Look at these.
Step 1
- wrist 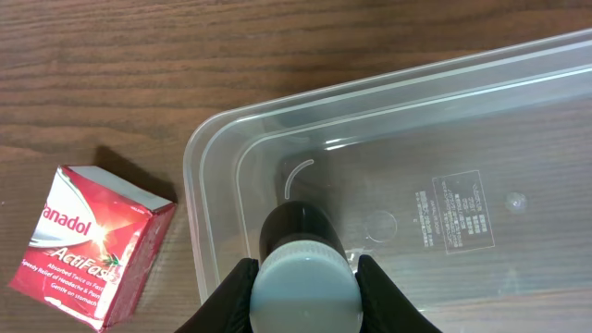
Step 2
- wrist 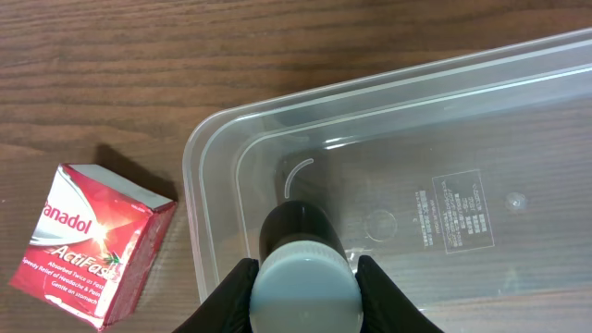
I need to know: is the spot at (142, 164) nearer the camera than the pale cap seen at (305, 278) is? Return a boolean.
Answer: False
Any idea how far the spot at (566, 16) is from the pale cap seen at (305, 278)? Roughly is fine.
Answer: 234mm
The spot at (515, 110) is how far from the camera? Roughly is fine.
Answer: 188mm
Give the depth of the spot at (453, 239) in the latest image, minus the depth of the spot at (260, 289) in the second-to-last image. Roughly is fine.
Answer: 110mm
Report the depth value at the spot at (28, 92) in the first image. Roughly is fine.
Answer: 227mm
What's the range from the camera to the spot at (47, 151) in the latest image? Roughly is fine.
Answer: 223mm
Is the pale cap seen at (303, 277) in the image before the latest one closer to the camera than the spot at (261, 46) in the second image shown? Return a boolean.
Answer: True
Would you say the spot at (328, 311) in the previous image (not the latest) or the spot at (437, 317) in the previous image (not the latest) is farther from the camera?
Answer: The spot at (437, 317) in the previous image (not the latest)
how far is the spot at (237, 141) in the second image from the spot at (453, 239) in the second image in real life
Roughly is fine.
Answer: 151mm
